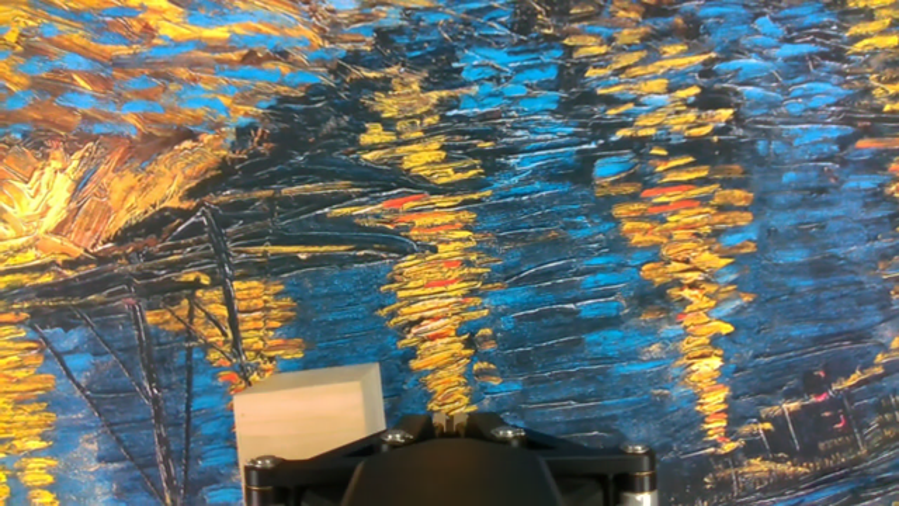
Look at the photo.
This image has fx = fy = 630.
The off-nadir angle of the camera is 2°.
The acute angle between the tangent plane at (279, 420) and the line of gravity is 88°.
